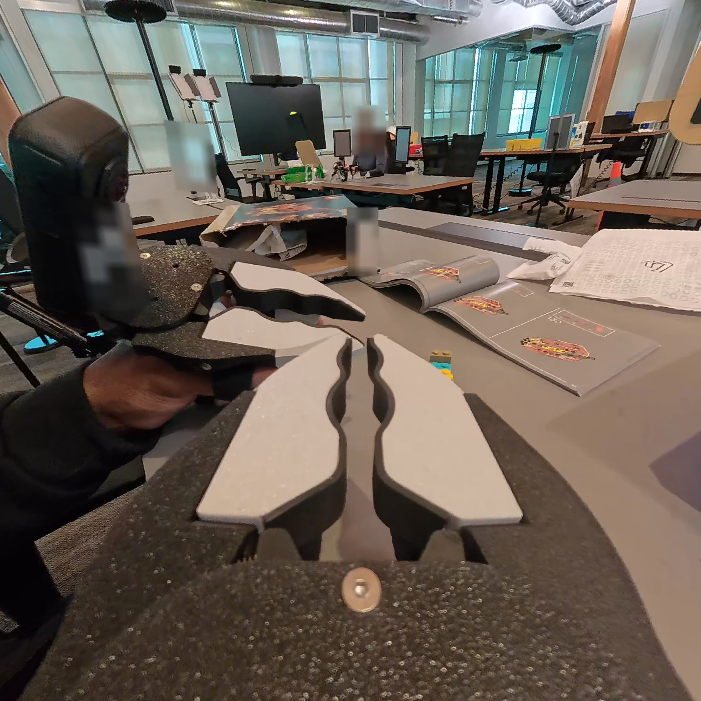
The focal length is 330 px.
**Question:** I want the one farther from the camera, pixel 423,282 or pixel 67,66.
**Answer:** Farther: pixel 67,66

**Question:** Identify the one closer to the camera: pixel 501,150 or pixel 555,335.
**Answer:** Pretty sure it's pixel 555,335.

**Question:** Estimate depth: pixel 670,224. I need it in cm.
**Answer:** The camera is 140 cm from pixel 670,224.

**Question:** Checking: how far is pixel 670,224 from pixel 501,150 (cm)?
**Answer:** I'd say 336 cm.

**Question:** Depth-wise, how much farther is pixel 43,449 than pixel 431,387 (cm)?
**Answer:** About 12 cm further away.

